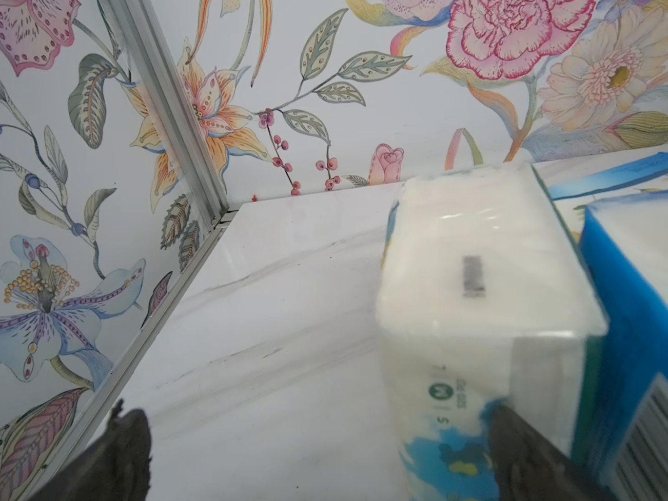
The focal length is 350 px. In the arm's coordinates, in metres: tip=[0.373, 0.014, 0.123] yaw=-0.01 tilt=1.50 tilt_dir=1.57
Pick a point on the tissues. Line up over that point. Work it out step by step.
Tissues: at (484, 264)
Where the gripper would land: below the picture
Gap right in the picture ≈ 0.051 m
Gap up in the picture ≈ 0.019 m
Picture right, in the arm's axes = (cos(yaw), sin(yaw)) = (cos(-0.01), sin(-0.01)) = (1.000, -0.010)
Picture up, in the arm's axes = (-sin(yaw), cos(yaw)) = (0.010, 1.000)
Move = gap right × picture right + gap up × picture up = 0.051 × (1.000, -0.010) + 0.019 × (0.010, 1.000) = (0.051, 0.018) m
Target = tip + move = (0.373, 0.014) + (0.051, 0.018) = (0.424, 0.032) m
Length of the move = √(0.051² + 0.018²) = 0.054 m
Already lined up (within 0.02 m)? 0.054 ≥ 0.02, so no
